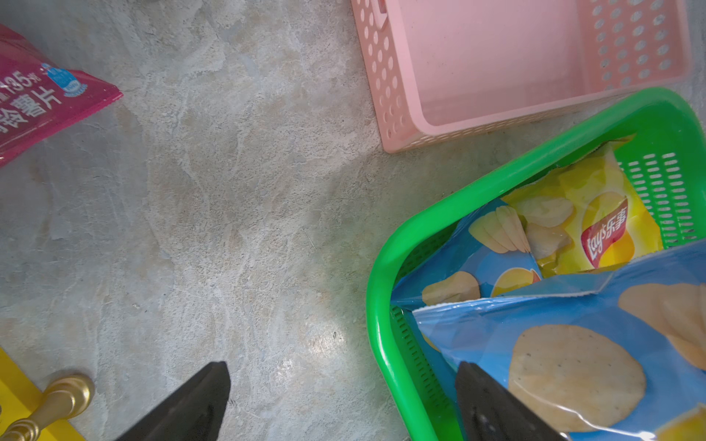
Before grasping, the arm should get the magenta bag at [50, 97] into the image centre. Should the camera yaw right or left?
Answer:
left
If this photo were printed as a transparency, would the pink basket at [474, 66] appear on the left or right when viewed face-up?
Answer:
right
